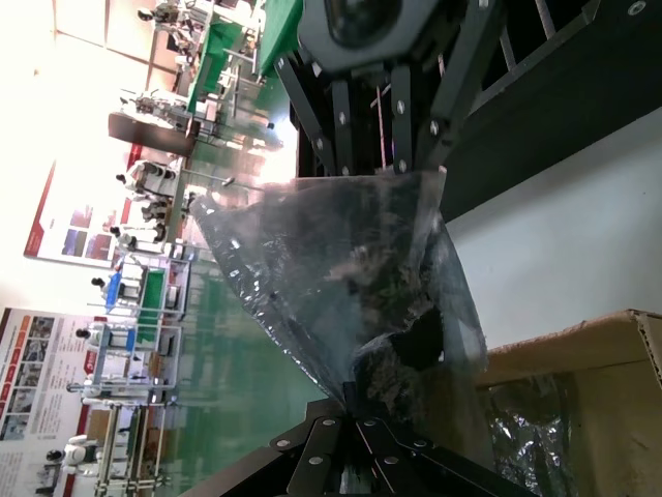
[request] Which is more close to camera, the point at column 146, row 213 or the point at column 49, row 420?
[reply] It's the point at column 146, row 213.
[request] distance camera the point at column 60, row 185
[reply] Maybe 6.84 metres.
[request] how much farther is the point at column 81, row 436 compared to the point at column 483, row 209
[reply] My estimate is 5.20 metres.
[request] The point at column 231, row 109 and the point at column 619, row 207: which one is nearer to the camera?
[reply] I'd say the point at column 619, row 207.
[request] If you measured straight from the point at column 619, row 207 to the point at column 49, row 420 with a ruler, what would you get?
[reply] I get 7.68 metres.
